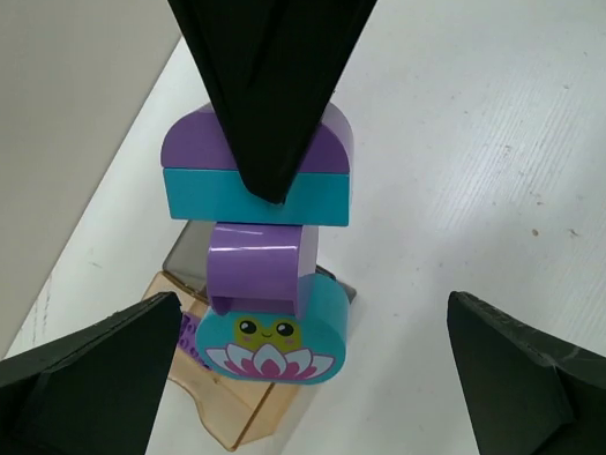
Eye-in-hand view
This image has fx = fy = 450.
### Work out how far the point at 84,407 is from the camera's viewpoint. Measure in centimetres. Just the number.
9.5

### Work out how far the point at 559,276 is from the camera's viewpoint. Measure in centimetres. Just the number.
33.4

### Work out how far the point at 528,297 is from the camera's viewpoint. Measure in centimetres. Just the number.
34.0

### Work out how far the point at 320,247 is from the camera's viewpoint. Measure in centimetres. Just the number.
42.9

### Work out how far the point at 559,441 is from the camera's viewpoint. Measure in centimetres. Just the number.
7.5

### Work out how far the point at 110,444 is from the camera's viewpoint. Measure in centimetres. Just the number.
10.5

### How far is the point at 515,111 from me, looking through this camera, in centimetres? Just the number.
38.5

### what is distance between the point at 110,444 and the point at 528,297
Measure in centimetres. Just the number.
32.2

